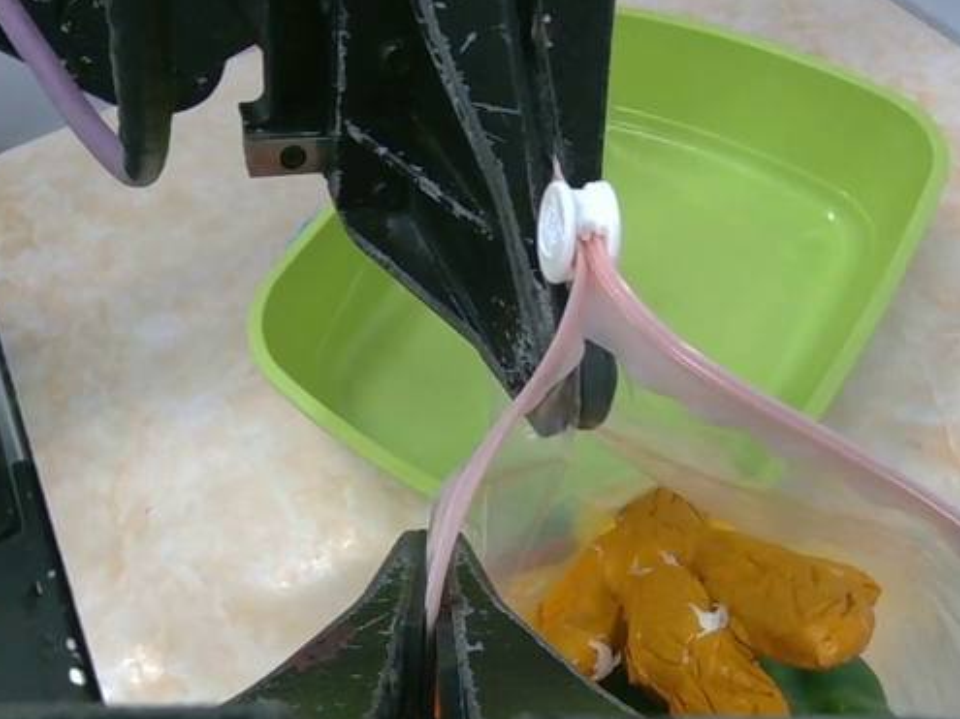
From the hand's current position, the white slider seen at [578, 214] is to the right.
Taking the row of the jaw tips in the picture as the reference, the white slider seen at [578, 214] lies above it.
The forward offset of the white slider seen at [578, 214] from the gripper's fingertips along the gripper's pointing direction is 3 cm.
